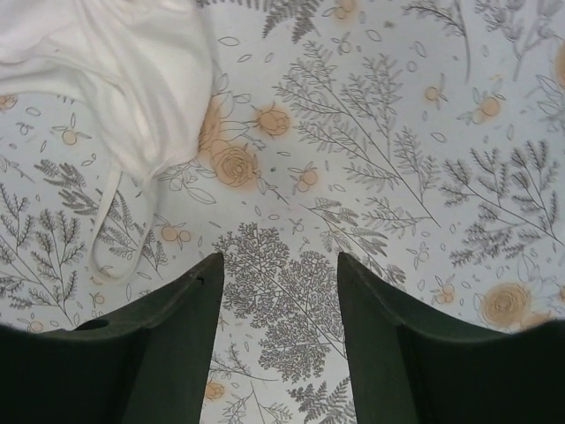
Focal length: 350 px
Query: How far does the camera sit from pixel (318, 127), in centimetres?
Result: approximately 23.1 cm
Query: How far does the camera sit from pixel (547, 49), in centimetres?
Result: approximately 22.4 cm
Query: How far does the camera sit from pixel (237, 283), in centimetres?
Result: approximately 26.0 cm
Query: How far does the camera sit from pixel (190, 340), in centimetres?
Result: approximately 9.6 cm
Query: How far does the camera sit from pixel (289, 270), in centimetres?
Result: approximately 25.9 cm
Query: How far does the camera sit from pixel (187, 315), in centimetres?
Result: approximately 9.3 cm
